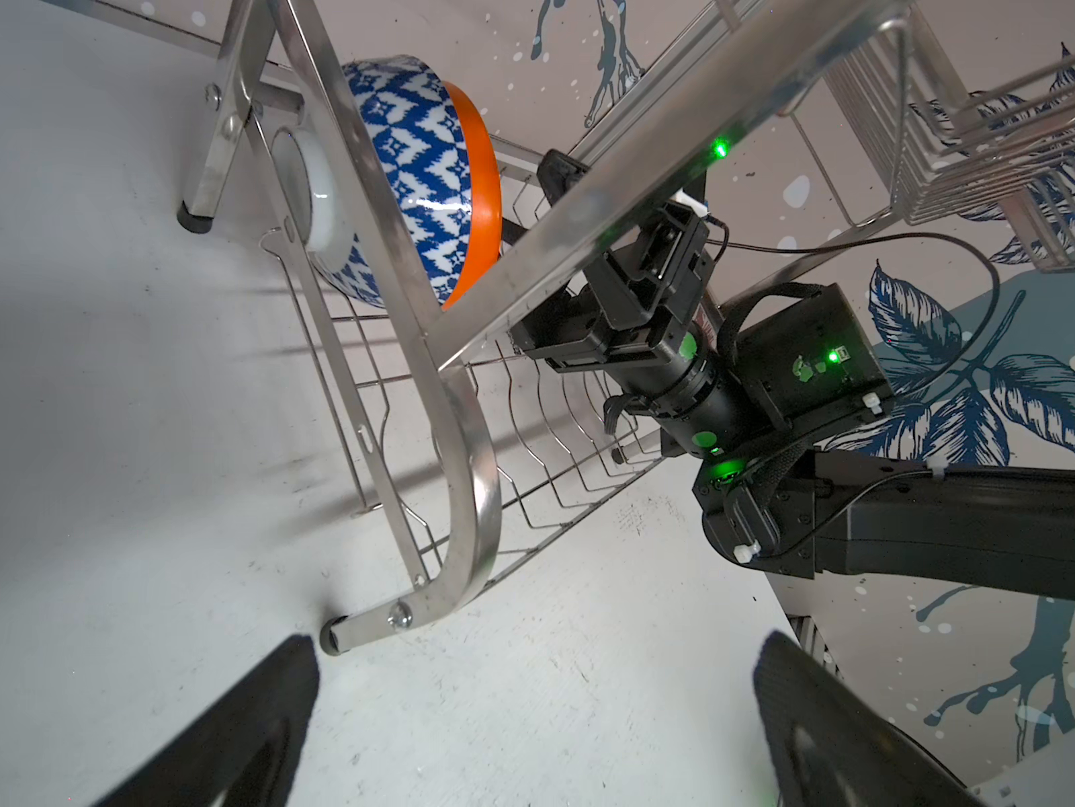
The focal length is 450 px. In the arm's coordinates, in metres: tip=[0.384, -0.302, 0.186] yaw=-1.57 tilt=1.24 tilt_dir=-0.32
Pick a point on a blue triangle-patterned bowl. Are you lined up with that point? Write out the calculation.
Blue triangle-patterned bowl: pixel (414, 167)
Where the gripper would land if lowered vertically: (257, 714)
Error right in the image ≈ -0.041 m, ignoring height (the point only appears right of the landing spot because of the viewpoint)
Error up in the image ≈ 0.170 m
Image right, in the arm's axes = (cos(yaw), sin(yaw)) = (cos(-1.57), sin(-1.57)) = (0.001, -1.000)
Image up, in the arm's axes = (-sin(yaw), cos(yaw)) = (1.000, 0.001)
Move = error right × image right + error up × image up = -0.041 × (0.001, -1.000) + 0.170 × (1.000, 0.001) = (0.170, 0.041) m
Goal = tip + move = (0.384, -0.302) + (0.170, 0.041) = (0.554, -0.261) m
Distance to move = √(0.170² + 0.041²) = 0.175 m
Lined up (within 0.02 m)? 0.175 ≥ 0.02, so no
